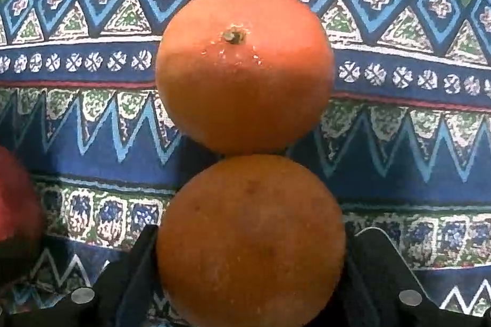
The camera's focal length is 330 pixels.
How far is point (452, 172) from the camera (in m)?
0.135
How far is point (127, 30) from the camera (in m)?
0.156
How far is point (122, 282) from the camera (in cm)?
8.2
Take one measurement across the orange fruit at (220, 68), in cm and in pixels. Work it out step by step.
Real size ~ 6.2 cm
Edges: (156, 68), (332, 68)
Size in the image = 332 - 156 = 176 px
